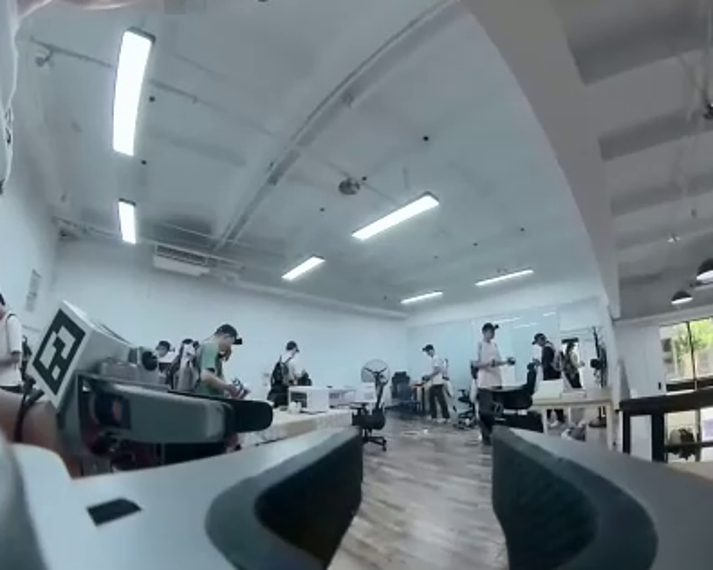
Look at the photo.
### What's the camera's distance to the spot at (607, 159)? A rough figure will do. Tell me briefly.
Close to 2.3 m.

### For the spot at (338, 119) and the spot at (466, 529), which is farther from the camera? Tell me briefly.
I think the spot at (338, 119).

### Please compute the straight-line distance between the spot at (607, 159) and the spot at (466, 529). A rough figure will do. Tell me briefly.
Estimated: 4.2 m.

